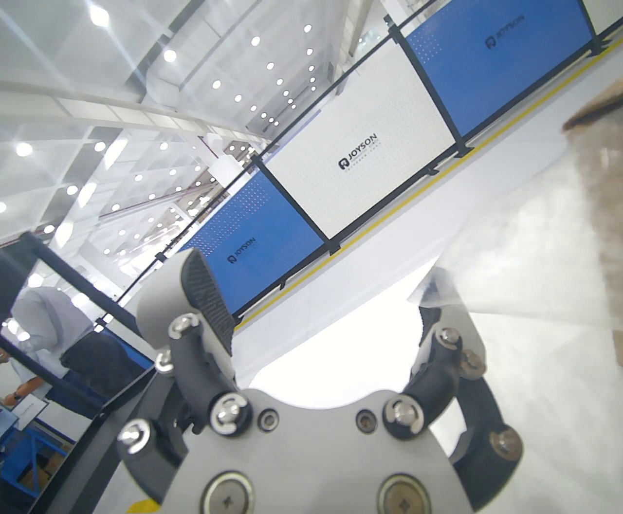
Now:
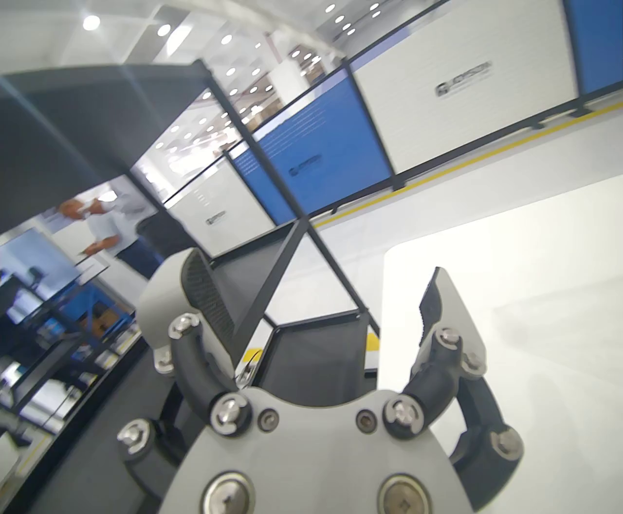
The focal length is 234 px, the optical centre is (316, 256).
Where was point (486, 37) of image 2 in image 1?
[370, 114]
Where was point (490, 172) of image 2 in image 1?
[405, 222]
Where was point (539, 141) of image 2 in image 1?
[438, 184]
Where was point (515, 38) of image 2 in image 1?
[394, 108]
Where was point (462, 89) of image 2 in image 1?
[360, 160]
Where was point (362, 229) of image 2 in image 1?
[309, 299]
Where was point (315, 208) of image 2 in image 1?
[263, 285]
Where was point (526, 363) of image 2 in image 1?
out of view
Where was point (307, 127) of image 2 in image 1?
[238, 215]
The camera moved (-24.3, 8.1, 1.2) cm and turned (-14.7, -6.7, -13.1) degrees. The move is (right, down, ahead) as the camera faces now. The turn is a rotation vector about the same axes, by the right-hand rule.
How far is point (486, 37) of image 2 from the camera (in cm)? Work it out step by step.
Match in image 1: (370, 114)
Lens distortion: too large to triangulate
Depth by eye ≈ 145.5 cm
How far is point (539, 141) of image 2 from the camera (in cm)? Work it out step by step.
Match in image 1: (438, 184)
Lens distortion: too large to triangulate
Depth by eye ≈ 155.7 cm
